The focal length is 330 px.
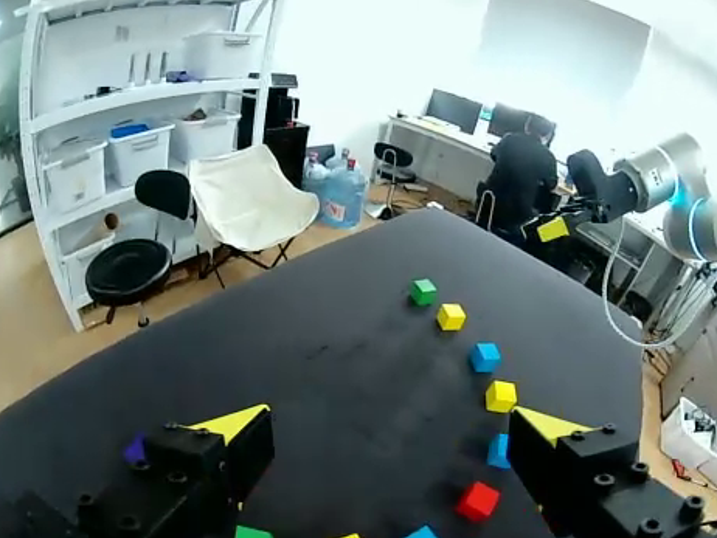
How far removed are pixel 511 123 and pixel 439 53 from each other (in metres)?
1.119

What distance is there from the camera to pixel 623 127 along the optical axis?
204.6 cm

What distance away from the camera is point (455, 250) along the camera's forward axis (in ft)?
2.374

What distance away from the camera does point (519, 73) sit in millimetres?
2518

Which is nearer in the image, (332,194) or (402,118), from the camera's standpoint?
(332,194)

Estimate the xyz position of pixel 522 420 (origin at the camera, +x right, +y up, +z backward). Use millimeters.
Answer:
(52, -49, -88)

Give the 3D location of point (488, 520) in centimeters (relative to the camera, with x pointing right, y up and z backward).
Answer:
(13.1, -26.4, -24.9)

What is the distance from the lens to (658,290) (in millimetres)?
1949

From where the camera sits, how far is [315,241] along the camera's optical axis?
209.1cm

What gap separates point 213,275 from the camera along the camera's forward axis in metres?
1.652

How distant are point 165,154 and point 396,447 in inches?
56.04

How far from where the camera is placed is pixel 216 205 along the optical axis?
1.342 m

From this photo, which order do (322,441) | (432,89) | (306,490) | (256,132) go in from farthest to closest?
(432,89) → (256,132) → (322,441) → (306,490)

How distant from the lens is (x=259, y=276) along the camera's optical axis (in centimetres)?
52.8

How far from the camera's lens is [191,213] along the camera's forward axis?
1.408m

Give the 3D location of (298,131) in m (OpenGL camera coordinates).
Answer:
(-0.355, 0.797, -1.751)

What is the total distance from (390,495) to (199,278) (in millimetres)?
1626

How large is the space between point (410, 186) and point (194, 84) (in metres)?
2.404

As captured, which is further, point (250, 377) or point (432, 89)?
point (432, 89)

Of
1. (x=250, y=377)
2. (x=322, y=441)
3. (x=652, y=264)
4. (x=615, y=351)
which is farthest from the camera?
(x=652, y=264)

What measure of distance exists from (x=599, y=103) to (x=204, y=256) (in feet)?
11.151

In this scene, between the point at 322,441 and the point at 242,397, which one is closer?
the point at 322,441

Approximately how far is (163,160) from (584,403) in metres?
1.610
